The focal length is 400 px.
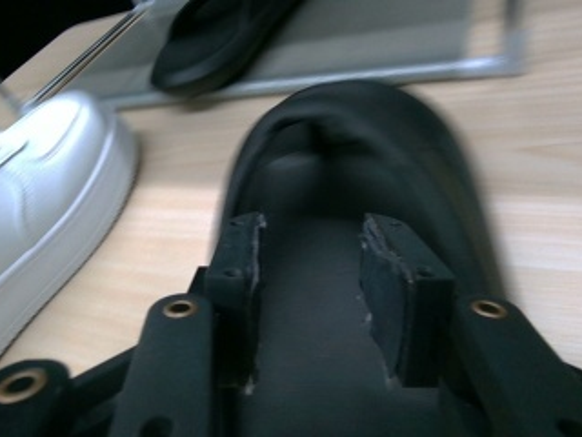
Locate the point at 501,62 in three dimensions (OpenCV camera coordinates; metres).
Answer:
(0.122, -0.090, 0.232)

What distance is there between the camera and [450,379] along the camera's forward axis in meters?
0.07

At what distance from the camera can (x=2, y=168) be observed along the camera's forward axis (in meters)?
0.22

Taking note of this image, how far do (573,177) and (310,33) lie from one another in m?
0.24

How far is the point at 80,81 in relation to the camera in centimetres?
44.5

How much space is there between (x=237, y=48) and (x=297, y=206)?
17.3 centimetres

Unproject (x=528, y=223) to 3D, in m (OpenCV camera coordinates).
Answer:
(0.101, 0.002, 0.172)

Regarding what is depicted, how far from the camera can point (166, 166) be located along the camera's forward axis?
28.5cm

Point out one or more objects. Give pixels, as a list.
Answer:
- black slipper [348,137]

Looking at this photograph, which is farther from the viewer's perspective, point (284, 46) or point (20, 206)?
point (284, 46)

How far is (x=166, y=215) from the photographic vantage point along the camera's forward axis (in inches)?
9.78

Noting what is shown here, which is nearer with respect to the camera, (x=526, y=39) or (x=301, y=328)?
(x=301, y=328)

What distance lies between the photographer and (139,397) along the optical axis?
0.05m

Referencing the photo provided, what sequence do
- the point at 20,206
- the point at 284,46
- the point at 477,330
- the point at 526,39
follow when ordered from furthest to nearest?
1. the point at 284,46
2. the point at 526,39
3. the point at 20,206
4. the point at 477,330

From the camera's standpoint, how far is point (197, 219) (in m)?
0.24

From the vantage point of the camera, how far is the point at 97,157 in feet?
0.84

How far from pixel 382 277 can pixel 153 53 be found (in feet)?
1.41

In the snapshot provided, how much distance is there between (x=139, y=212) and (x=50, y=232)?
0.179 feet
